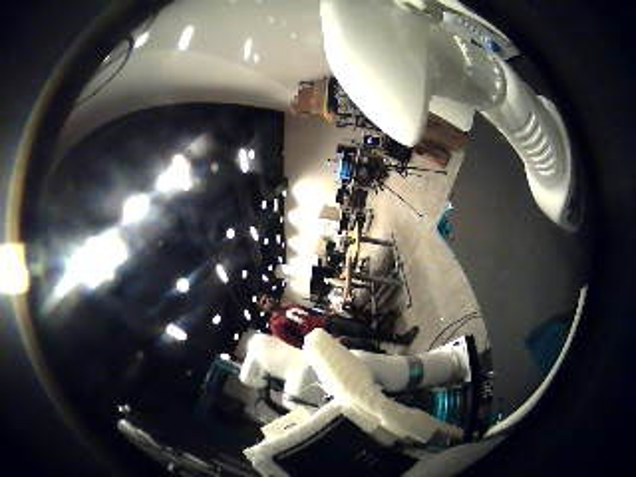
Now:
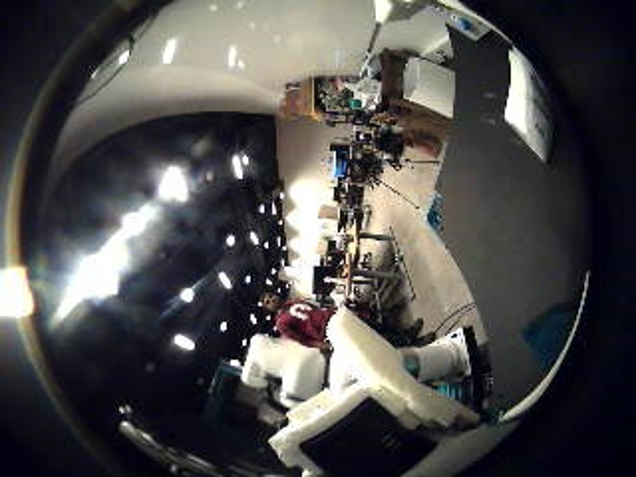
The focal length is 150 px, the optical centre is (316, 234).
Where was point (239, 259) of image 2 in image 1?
[237, 253]
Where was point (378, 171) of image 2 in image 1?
[384, 176]
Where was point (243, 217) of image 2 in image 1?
[245, 211]
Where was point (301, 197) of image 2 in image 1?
[304, 196]
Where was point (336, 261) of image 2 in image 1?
[336, 262]
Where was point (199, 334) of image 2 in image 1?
[192, 327]
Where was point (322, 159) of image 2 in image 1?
[329, 160]
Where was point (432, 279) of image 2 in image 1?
[430, 288]
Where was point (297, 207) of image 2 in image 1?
[299, 206]
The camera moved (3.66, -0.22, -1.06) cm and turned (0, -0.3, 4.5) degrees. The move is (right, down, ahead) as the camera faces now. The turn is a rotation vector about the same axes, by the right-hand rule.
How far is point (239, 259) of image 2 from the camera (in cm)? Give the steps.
In image 1: (237, 253)
Lens distortion: too large to triangulate
Depth ≈ 446.2 cm
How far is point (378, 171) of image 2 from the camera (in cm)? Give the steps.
In image 1: (384, 176)
Lens distortion: small
Without the rotation = (384, 176) rotated by (0, 0.3, -4.5) degrees = (380, 171)
Parallax in x = 380 - 378 = 2 px, too small to triangulate
Depth ≈ 345.9 cm
